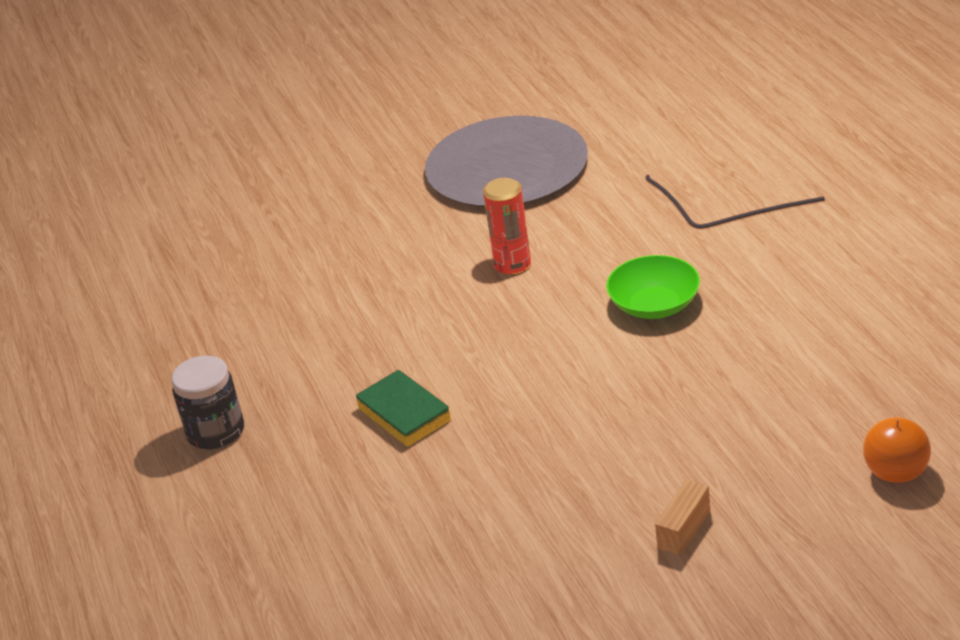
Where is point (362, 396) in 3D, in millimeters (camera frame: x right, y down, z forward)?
(-151, 98, 2229)

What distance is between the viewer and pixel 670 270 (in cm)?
236.6

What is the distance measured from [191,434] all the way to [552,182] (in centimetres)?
70.3

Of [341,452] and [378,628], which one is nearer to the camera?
[378,628]

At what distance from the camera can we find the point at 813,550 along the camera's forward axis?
6.405 feet

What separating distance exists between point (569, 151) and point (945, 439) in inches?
32.38

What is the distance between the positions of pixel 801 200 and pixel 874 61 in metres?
0.41

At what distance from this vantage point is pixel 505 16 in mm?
3045

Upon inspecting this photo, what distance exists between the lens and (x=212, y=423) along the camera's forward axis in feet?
7.18

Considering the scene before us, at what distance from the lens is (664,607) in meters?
1.91

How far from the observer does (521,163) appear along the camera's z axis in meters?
2.65

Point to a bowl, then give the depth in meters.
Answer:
(653,286), 2.369 meters

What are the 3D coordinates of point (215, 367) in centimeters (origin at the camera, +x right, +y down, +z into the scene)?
(-33.4, 6.0, 219.1)

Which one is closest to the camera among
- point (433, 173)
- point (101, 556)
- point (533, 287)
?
point (101, 556)

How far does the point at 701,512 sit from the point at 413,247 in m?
0.71

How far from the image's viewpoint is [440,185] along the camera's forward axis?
2.62 m

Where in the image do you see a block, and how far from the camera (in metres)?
[682,517], 1.964 metres

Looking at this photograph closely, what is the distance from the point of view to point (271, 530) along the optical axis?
209.0cm

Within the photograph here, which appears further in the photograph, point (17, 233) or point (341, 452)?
point (17, 233)
